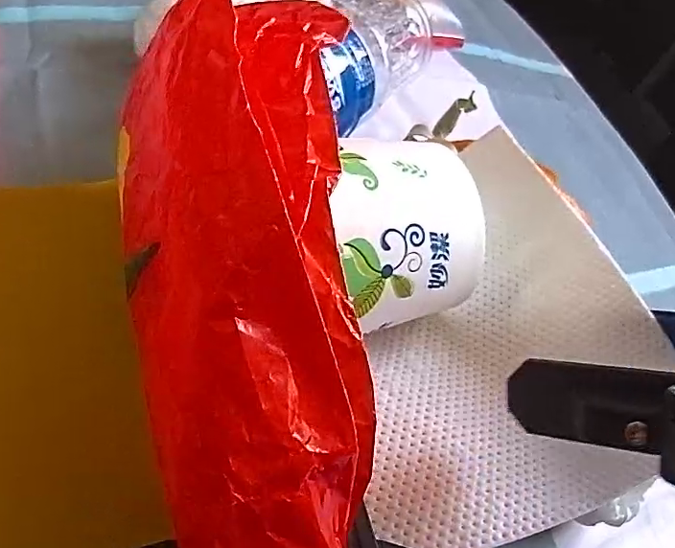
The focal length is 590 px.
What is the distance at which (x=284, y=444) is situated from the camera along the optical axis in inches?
3.20

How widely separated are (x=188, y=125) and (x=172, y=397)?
4.6cm

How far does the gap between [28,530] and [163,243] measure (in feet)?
0.220

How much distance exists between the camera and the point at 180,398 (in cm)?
8.5

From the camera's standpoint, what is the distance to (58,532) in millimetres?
104

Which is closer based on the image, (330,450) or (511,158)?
(330,450)

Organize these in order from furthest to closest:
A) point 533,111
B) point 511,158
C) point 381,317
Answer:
point 533,111, point 511,158, point 381,317

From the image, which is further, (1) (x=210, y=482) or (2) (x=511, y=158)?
(2) (x=511, y=158)

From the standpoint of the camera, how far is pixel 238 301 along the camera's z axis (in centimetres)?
8.7

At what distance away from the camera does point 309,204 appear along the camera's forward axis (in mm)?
97

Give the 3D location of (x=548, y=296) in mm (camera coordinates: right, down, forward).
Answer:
(68, 6, 181)

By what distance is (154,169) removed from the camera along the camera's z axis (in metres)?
0.102

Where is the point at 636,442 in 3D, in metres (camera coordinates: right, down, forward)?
(0.064, 0.033, 0.109)

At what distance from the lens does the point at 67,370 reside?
0.124 metres

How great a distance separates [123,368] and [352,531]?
2.65 inches

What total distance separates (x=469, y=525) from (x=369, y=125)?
0.210 metres

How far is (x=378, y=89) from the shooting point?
0.232 metres
